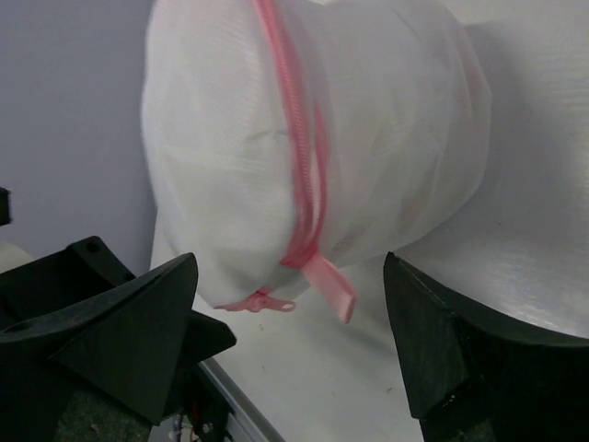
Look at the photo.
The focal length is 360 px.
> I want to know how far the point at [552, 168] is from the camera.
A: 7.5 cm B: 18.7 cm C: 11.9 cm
B
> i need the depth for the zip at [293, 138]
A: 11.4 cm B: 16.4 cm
A
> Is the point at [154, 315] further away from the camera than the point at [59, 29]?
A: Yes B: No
B
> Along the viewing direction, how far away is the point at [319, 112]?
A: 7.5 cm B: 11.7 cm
B
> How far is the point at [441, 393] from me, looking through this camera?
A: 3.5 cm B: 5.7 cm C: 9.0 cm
C
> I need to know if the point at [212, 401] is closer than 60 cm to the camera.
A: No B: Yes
B
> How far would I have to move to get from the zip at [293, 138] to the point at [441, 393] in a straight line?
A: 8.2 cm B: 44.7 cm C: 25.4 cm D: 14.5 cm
A
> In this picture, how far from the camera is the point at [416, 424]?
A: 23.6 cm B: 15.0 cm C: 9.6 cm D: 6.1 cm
A
